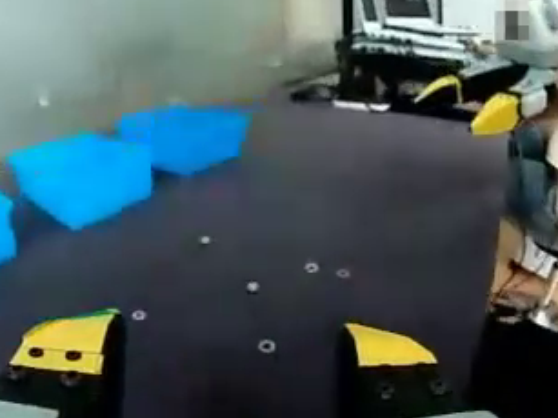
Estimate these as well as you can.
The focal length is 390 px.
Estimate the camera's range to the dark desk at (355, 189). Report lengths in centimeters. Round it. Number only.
43
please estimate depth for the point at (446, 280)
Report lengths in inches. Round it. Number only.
11
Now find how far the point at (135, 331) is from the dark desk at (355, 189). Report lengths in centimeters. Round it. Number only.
28
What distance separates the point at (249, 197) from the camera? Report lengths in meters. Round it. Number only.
0.42
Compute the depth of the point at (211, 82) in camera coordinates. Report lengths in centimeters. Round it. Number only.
93
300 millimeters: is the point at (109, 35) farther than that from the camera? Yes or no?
Yes.
